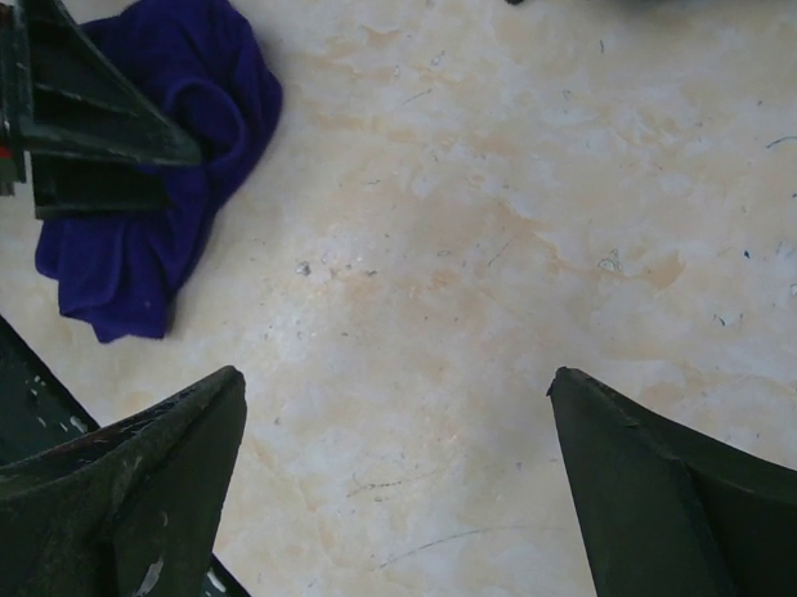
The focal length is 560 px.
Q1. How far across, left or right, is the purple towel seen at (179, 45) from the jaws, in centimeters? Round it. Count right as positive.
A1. -14

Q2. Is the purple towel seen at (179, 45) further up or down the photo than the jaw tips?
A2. up

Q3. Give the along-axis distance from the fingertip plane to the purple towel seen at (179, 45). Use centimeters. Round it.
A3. 25

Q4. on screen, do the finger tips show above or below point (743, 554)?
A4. above

